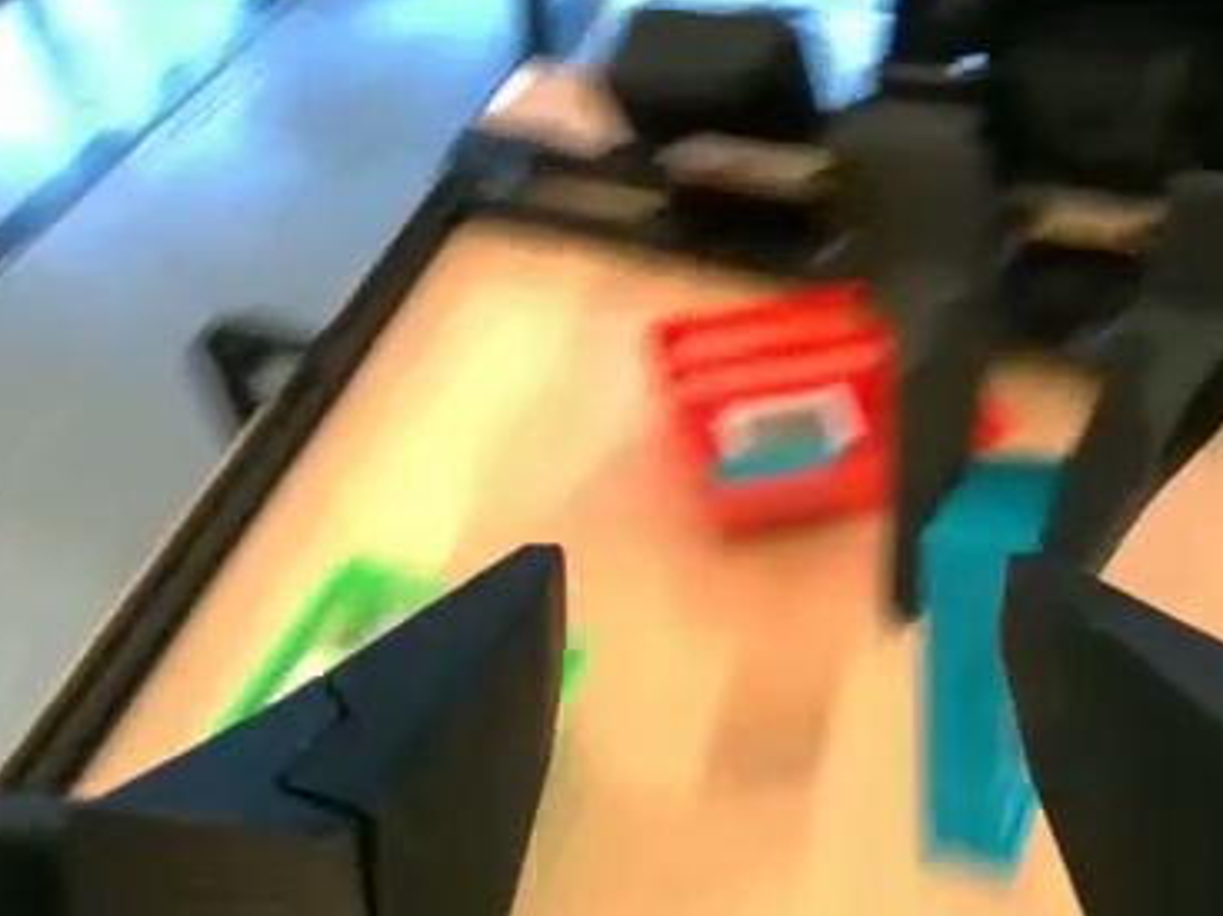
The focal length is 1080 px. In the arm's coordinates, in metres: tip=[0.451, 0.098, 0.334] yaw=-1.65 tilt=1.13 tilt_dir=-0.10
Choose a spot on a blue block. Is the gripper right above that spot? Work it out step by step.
Blue block: pixel (978, 797)
Spot straight below the gripper: below the picture
Gap right in the picture ≈ 0.039 m
Gap up in the picture ≈ 0.011 m
Picture right, in the arm's axes = (cos(yaw), sin(yaw)) = (cos(-1.65), sin(-1.65)) = (-0.079, -0.997)
Picture up, in the arm's axes = (-sin(yaw), cos(yaw)) = (0.997, -0.079)
Move = gap right · picture right + gap up · picture up = 0.039 · (-0.079, -0.997) + 0.011 · (0.997, -0.079) = (0.008, -0.040) m
New position = tip + move = (0.451, 0.098) + (0.008, -0.040) = (0.459, 0.058) m
Length of the move = √(0.008² + (-0.040)²) = 0.041 m
Lined up (within 0.02 m)? 0.041 ≥ 0.02, so no
